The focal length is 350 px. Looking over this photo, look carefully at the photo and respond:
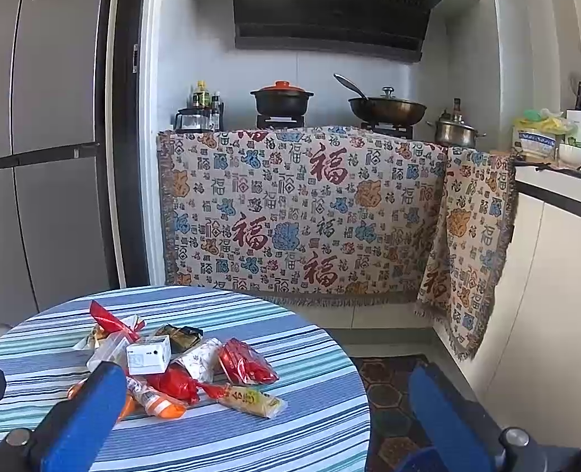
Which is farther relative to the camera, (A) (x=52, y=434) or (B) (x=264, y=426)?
(B) (x=264, y=426)

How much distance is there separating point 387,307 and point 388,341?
169 millimetres

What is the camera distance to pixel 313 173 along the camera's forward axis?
1074mm

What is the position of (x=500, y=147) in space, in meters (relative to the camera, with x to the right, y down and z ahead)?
(0.836, -0.361, 1.146)

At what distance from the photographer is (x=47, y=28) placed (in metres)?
0.834

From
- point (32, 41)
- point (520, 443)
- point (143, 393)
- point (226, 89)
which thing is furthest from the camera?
point (226, 89)

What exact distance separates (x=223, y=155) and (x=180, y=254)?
381mm

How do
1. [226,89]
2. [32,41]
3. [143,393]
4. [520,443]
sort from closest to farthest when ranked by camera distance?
[520,443], [143,393], [32,41], [226,89]

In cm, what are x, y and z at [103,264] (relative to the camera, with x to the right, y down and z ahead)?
(-68.3, 9.6, 112.3)

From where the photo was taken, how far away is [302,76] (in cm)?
154.9

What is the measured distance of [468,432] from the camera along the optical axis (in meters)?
0.071

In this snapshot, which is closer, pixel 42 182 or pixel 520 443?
pixel 520 443

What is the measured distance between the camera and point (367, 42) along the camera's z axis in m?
1.385

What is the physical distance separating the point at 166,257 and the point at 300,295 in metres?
0.496

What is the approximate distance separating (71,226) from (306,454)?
114.4cm

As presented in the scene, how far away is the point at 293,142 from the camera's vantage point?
1045 mm

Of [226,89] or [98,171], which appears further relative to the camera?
[226,89]

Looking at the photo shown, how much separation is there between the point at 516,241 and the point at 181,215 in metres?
1.038

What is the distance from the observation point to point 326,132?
1.060 meters

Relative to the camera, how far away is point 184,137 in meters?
1.043

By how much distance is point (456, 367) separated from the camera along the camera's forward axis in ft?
3.482

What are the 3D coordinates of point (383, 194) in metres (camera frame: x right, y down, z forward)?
(0.306, -0.139, 1.097)

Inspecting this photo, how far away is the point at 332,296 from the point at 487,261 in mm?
559
